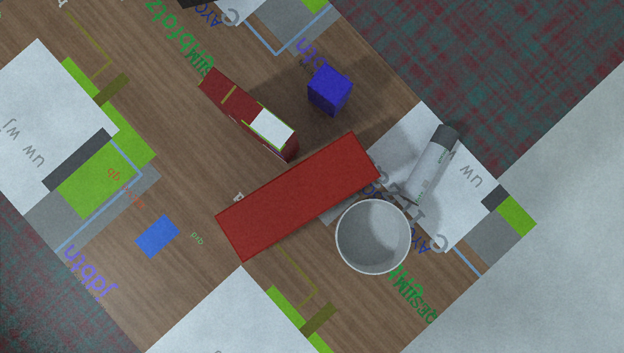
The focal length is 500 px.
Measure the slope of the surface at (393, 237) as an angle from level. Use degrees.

0

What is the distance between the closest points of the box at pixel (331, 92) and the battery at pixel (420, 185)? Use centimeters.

7.3

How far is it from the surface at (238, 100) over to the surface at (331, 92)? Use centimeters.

7.5

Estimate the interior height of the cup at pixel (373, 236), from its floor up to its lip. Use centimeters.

3.6

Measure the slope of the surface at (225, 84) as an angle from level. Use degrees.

0

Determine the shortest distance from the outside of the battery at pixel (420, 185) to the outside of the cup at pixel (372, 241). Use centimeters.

1.3

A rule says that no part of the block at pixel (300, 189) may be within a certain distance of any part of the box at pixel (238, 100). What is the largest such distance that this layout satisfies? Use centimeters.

0.8

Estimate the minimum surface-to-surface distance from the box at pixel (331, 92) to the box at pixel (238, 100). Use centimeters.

3.5

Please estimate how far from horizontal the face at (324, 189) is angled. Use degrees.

0

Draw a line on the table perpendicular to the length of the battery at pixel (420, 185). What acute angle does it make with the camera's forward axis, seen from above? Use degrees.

60

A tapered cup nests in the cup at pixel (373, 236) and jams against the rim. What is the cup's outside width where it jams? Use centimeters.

5.2

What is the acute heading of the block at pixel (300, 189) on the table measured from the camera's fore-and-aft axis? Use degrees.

60

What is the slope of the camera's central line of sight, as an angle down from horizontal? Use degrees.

86

